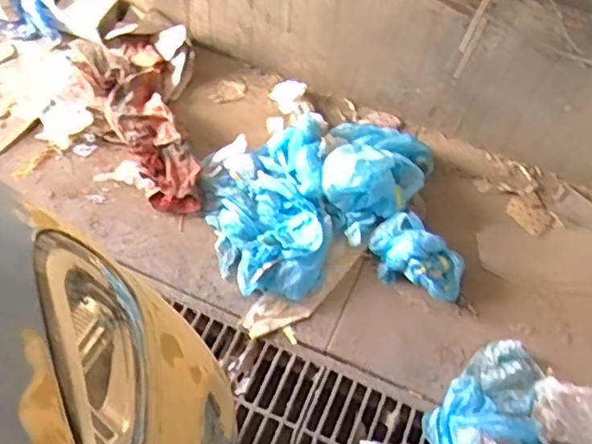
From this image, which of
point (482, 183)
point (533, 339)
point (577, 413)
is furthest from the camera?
point (482, 183)

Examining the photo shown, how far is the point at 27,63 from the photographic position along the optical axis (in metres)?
2.028

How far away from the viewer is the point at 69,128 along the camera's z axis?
74.57 inches

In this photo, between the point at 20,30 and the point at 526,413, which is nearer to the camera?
the point at 526,413

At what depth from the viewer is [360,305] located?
62.49 inches

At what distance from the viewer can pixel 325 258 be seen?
63.84 inches

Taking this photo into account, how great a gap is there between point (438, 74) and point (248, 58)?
27.80 inches

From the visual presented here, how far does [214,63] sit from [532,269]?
132.7 centimetres

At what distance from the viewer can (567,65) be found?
1504 mm

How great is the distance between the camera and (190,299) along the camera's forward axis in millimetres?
1582

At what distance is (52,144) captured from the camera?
185.7 centimetres

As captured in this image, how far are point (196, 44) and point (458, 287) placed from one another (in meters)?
1.283

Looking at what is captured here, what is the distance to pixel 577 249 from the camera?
5.538 ft

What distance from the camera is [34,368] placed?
0.601 metres

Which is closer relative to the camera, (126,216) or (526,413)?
(526,413)

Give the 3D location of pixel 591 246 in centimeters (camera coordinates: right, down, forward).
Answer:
(89.6, 7.4, 169.0)

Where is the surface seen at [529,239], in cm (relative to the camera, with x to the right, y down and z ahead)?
(71.3, 5.3, 170.3)

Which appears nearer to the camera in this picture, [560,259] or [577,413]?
[577,413]

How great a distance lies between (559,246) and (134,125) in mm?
1382

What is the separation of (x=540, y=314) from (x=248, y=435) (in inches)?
34.88

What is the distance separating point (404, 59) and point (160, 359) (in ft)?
4.081

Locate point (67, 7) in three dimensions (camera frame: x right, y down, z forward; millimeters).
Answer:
(-824, -775, 2017)

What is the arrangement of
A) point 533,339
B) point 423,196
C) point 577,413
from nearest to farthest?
point 577,413 → point 533,339 → point 423,196
